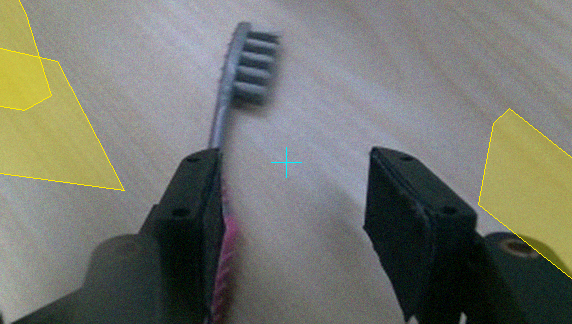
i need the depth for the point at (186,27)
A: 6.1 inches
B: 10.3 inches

A: 6.1 inches

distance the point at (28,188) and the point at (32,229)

0.6 inches

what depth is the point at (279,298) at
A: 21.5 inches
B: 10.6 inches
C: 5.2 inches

C: 5.2 inches

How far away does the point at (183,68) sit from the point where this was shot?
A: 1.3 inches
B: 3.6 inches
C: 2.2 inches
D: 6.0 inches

D: 6.0 inches

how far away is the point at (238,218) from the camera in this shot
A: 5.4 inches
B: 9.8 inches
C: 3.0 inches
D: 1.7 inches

A: 5.4 inches

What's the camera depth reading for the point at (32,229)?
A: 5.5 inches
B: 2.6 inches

A: 5.5 inches

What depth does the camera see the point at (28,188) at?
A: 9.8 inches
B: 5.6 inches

B: 5.6 inches

